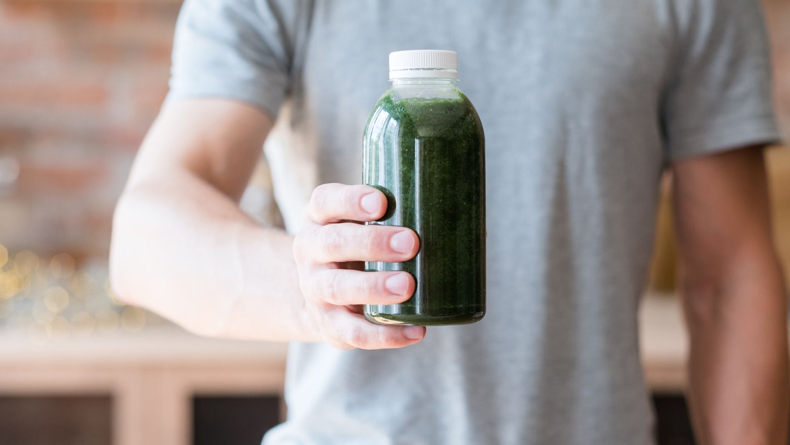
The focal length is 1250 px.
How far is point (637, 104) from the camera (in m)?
0.999
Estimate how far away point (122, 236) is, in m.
0.909
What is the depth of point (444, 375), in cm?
97.1
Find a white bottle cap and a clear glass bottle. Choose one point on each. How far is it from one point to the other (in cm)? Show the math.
White bottle cap: at (423, 64), depth ≈ 74.3 cm
Clear glass bottle: at (430, 188), depth ≈ 74.7 cm
Difference across the image ≈ 7.4 cm
Depth difference = 74.7 - 74.3 = 0.4 cm
Straight-line distance = √(difference across the image² + depth difference²) = √(7.4² + 0.4²) = 7.4 cm
